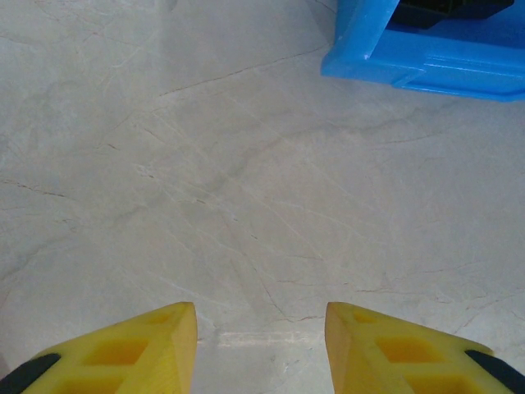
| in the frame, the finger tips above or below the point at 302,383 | Above. |
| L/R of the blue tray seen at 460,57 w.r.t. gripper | Right. |
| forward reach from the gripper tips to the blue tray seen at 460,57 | 90 millimetres. |
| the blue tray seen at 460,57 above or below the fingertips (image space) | Above. |
